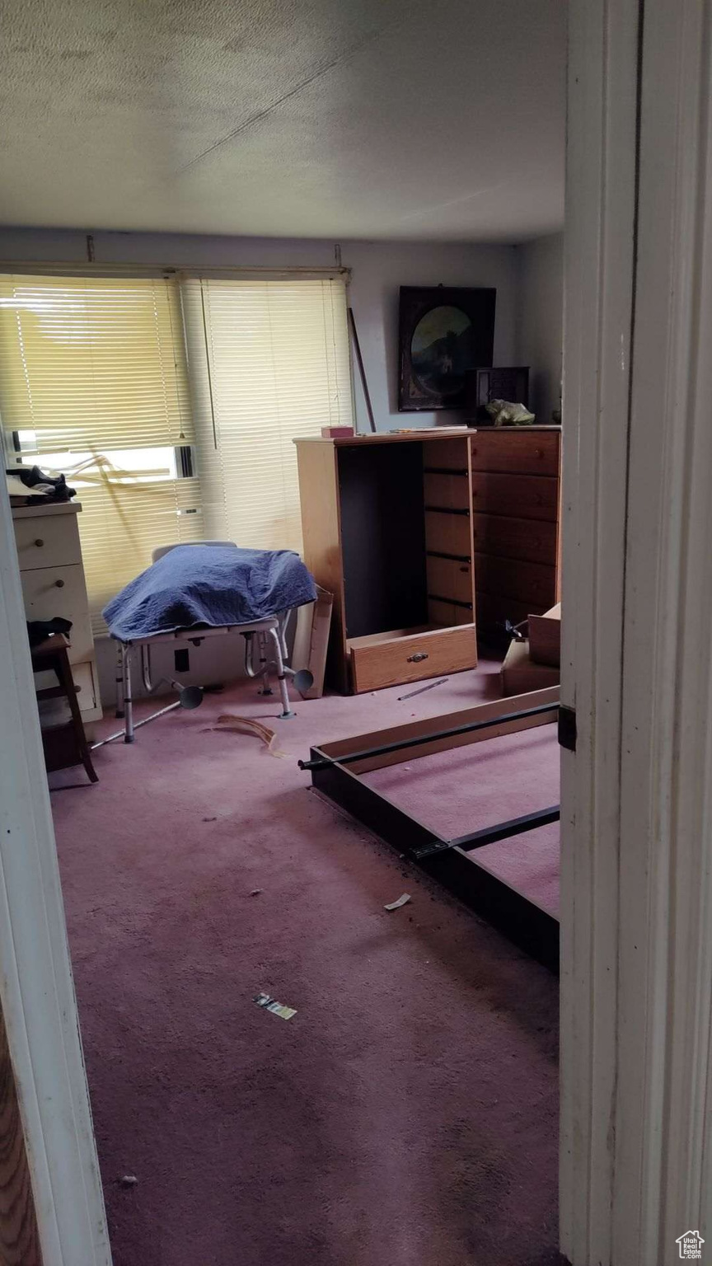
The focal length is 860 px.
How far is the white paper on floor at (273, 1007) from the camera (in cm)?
208.8
